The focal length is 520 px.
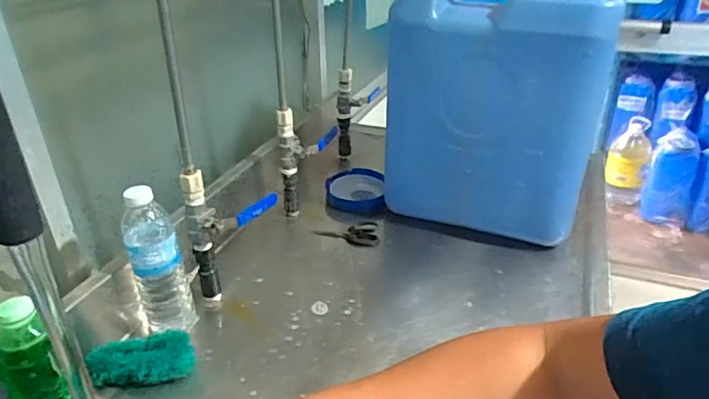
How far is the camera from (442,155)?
0.829 m

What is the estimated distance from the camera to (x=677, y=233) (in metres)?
2.463

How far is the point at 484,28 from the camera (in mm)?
711

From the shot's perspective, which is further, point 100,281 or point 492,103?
point 492,103

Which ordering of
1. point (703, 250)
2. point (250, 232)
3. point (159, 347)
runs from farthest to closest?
point (703, 250), point (250, 232), point (159, 347)

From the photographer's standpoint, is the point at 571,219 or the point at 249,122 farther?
the point at 249,122

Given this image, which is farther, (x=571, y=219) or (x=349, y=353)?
(x=571, y=219)

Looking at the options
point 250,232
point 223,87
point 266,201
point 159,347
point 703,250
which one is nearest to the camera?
point 159,347

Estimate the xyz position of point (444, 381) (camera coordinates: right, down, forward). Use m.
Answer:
(0.063, 0.127, 0.363)

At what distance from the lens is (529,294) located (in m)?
0.757

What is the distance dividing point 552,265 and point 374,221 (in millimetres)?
296

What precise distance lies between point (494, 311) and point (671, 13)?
235.8 cm

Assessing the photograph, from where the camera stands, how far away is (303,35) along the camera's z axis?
1124 mm

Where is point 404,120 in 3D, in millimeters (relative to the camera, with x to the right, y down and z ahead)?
(84, -130, 851)

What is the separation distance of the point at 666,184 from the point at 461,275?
82.78 inches

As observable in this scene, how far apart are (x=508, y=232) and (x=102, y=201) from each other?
0.625m

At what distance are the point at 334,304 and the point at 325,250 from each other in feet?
0.481

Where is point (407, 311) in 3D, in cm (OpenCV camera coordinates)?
(7.5, 15.6, 72.6)

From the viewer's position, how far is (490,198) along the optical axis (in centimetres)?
83.5

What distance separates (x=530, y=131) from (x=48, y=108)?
0.661 m

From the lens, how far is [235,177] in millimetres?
867

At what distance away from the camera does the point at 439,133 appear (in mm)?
809

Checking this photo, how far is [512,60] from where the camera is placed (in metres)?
0.703
